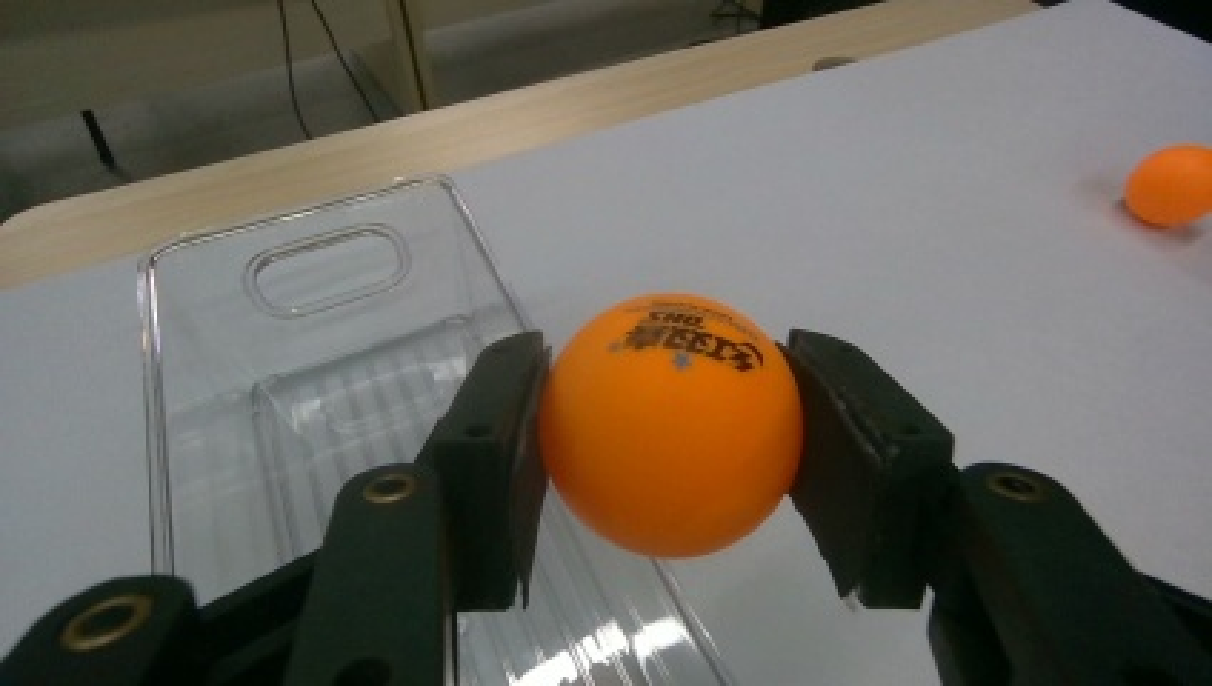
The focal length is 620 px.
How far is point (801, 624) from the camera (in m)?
0.199
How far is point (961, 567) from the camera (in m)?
0.063
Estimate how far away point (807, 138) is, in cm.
37.3
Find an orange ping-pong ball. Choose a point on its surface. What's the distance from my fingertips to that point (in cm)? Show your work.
Where the fingertips would meet: pixel (659, 384), depth ≈ 11.4 cm
Orange ping-pong ball: pixel (1167, 192), depth ≈ 31.3 cm
Ahead = object depth - fingertip depth = 31.3 - 11.4 = 19.9 cm
Right of the fingertips ≈ 27.5 cm
Down from the fingertips ≈ -8.4 cm
Straight-line distance = sqrt(ahead^2 + right^2 + down^2) = sqrt(19.9^2 + 27.5^2 + (-8.4)^2) = 35.0 cm
